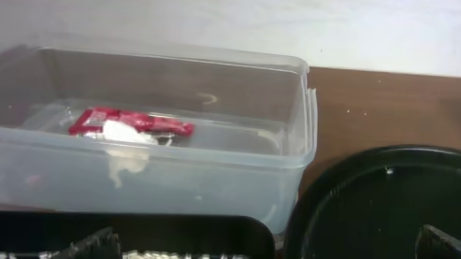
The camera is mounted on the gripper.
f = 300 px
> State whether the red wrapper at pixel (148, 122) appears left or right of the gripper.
left
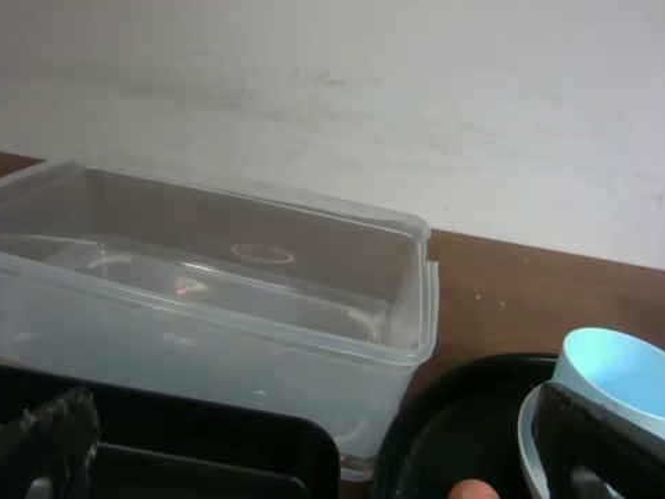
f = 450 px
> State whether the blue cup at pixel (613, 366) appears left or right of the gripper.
right
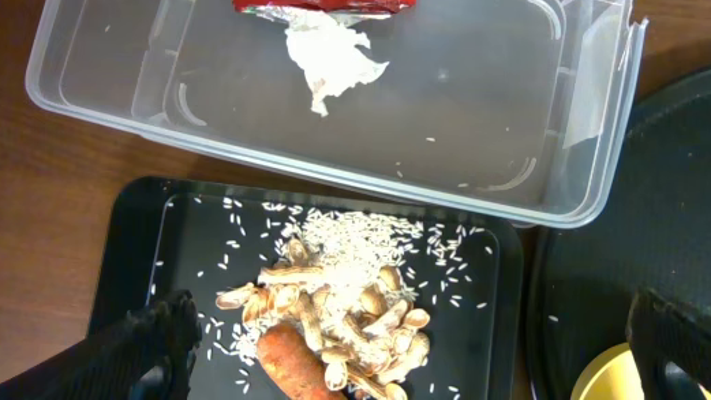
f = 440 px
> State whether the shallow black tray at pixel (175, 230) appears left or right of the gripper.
left
